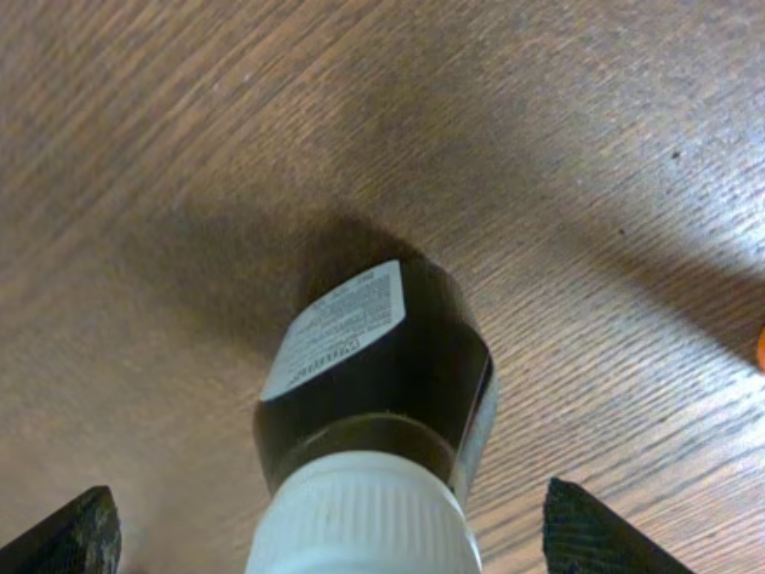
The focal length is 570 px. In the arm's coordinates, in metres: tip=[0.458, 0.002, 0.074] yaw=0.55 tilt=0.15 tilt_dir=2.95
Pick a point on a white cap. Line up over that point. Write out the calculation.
White cap: at (362, 557)
Spot straight below the gripper: (341, 341)
Gap right in the picture ≈ 0.010 m
Gap up in the picture ≈ 0.018 m (measured in the arm's xy plane; from this camera angle, the point appears below the landing spot)
Picture right, in the arm's axes = (cos(yaw), sin(yaw)) = (cos(0.55), sin(0.55)) = (0.853, 0.523)
Picture up, in the arm's axes = (-sin(yaw), cos(yaw)) = (-0.523, 0.853)
Move = gap right · picture right + gap up · picture up = 0.010 · (0.853, 0.523) + 0.018 · (-0.523, 0.853) = (-0.001, 0.021) m
Goal = tip + move = (0.458, 0.002) + (-0.001, 0.021) = (0.457, 0.023) m
Distance to move = √((-0.001)² + 0.021²) = 0.021 m
Already lined up (within 0.02 m)? 0.021 ≥ 0.02, so no
